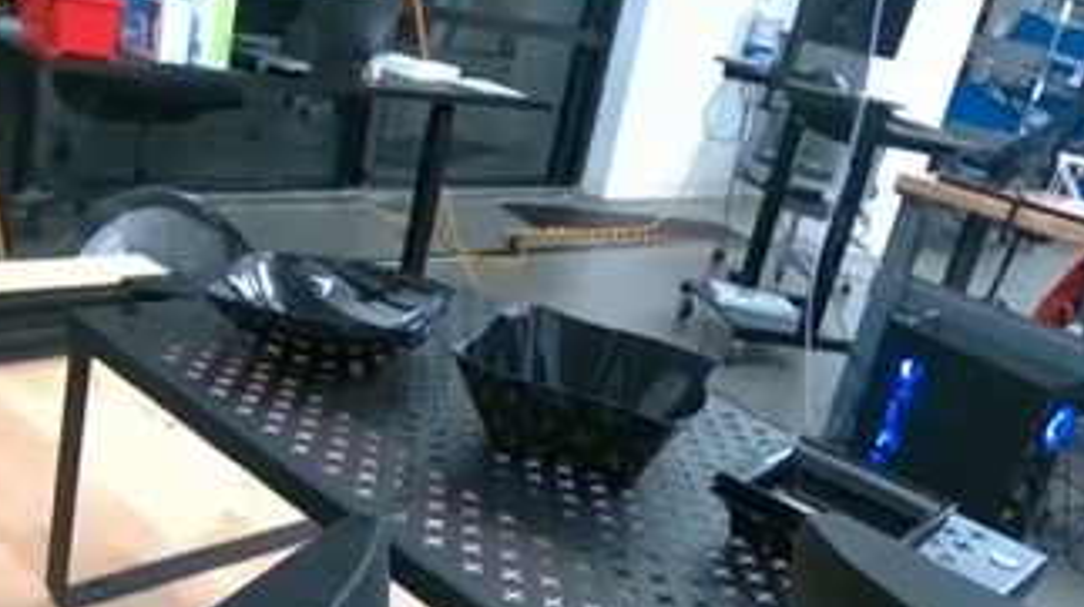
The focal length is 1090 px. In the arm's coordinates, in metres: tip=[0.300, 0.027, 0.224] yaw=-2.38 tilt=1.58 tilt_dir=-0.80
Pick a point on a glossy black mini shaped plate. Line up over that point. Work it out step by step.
Glossy black mini shaped plate: at (575, 407)
Where the gripper would land: below the image
Gap right in the image ≈ 0.025 m
Gap up in the image ≈ 0.247 m
Image right, in the arm's axes = (cos(yaw), sin(yaw)) = (cos(-2.38), sin(-2.38)) = (-0.724, -0.690)
Image up, in the arm's axes = (-sin(yaw), cos(yaw)) = (0.690, -0.724)
Move = gap right · image right + gap up · image up = 0.025 · (-0.724, -0.690) + 0.247 · (0.690, -0.724) = (0.152, -0.196) m
Goal = tip + move = (0.300, 0.027) + (0.152, -0.196) = (0.452, -0.169) m
Length of the move = √(0.152² + (-0.196)²) = 0.248 m
Lined up already (within 0.02 m)? 0.248 ≥ 0.02, so no
